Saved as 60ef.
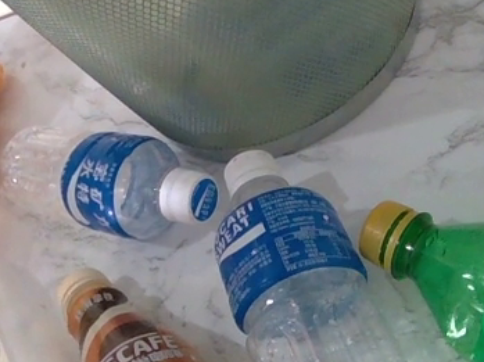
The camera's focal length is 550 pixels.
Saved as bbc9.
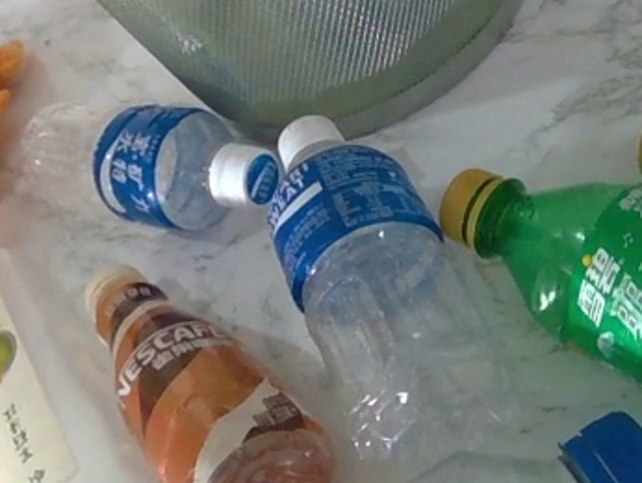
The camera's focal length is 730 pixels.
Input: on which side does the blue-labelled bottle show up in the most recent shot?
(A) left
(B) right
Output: (A) left
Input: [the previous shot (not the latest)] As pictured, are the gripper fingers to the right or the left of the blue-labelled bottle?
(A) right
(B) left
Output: (A) right
